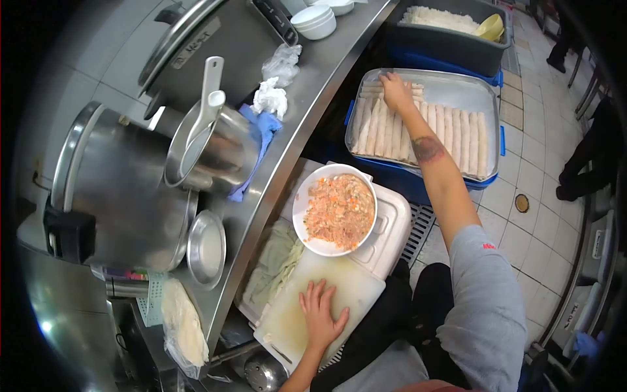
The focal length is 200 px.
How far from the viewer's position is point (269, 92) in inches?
13.31

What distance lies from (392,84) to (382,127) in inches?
5.55

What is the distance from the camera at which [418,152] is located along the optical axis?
0.370 metres

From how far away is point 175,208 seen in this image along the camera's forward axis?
1.331ft

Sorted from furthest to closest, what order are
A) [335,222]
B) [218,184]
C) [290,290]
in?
[290,290] > [335,222] > [218,184]

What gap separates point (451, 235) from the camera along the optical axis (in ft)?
0.849

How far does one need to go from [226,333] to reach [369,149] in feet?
4.117

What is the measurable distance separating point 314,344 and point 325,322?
2.54 inches

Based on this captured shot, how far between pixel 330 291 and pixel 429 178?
31.2 centimetres

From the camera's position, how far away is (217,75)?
9.81 inches

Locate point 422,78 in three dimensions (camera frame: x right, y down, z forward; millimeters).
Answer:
(324, -421, 509)

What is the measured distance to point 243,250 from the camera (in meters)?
0.346

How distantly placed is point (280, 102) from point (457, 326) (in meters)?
0.443

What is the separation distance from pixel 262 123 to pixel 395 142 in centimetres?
35.1

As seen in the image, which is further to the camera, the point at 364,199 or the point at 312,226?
the point at 312,226

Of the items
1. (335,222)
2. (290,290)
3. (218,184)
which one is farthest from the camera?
(290,290)

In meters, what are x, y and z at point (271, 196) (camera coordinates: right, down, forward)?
(-0.094, -0.017, 0.351)

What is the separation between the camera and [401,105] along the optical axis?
404 mm

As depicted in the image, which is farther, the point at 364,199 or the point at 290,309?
the point at 290,309

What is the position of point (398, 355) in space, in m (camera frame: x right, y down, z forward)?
(0.103, 0.208, 0.209)

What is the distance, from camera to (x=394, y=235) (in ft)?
1.368

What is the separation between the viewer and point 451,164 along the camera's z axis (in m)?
0.308
